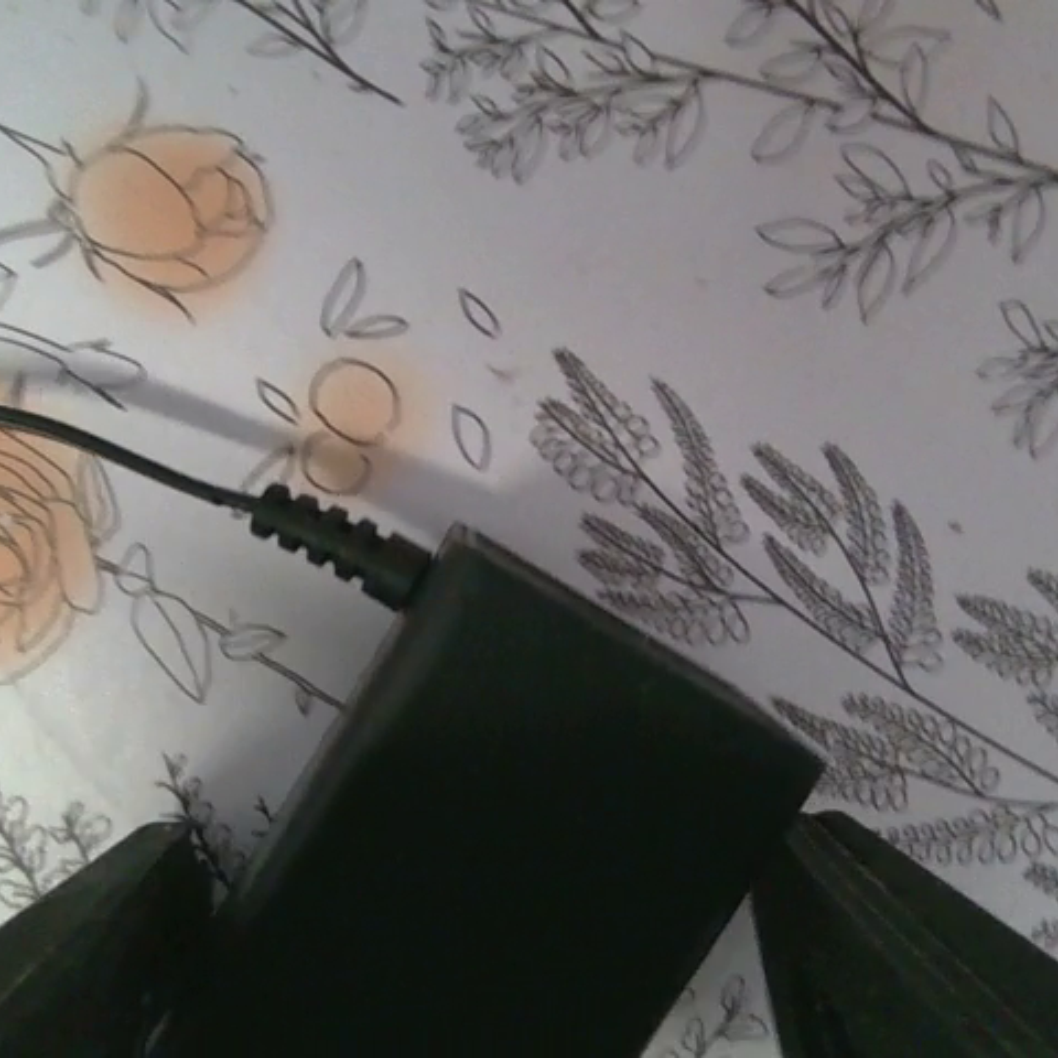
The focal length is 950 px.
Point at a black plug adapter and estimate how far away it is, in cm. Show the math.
Position in the image: (536, 821)
Edges: (299, 784), (668, 1008)
Size in pixels = sqrt((668 - 299)^2 + (1008 - 784)^2) = 432 px
Real size ≈ 4.0 cm
Distance = focal length * real size / size in pixels = 950 * 4.0 / 432 = 8.8 cm
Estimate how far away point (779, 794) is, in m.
0.085
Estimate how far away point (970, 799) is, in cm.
9.9
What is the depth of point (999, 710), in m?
0.099
